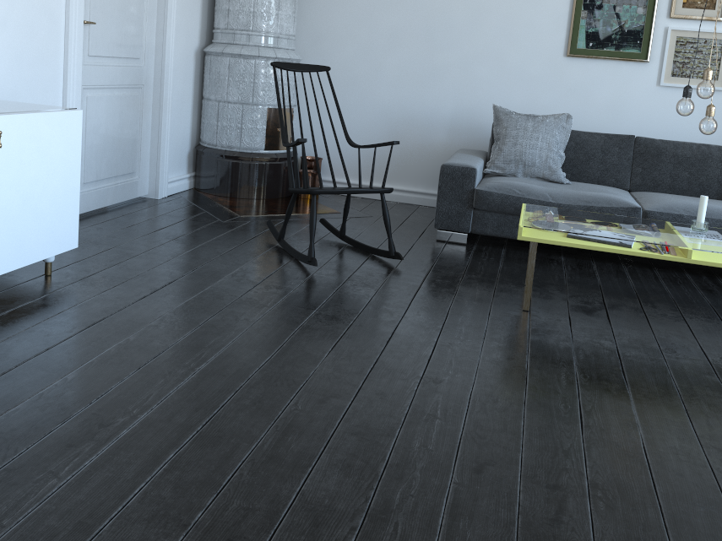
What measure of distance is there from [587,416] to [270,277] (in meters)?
1.66

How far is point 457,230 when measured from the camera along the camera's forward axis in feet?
14.8

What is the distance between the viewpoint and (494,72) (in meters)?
5.34

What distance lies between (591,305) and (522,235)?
59 centimetres

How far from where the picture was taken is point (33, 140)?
287cm

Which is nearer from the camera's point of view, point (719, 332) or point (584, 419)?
point (584, 419)

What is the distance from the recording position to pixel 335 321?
305cm

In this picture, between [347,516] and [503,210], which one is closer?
[347,516]

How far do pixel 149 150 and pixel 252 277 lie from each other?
1.90m

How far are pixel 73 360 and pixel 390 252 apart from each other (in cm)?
189

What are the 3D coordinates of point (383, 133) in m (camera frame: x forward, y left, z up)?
(5.64, -0.18, 1.05)

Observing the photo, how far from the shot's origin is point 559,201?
434cm

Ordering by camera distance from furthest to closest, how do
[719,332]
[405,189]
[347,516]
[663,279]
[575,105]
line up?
[405,189]
[575,105]
[663,279]
[719,332]
[347,516]

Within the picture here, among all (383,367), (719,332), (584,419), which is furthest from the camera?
(719,332)

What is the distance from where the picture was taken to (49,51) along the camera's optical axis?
3690 mm

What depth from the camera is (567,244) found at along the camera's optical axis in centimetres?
321

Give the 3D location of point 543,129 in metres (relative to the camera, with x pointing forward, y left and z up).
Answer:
(4.78, -1.19, 0.92)

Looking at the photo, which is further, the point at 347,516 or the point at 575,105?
the point at 575,105

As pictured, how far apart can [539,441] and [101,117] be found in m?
3.26

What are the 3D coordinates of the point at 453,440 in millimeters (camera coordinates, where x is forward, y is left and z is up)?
(2198, -262, -477)

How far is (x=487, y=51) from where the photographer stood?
531 cm

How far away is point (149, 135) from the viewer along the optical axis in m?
4.93

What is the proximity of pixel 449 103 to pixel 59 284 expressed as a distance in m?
3.27
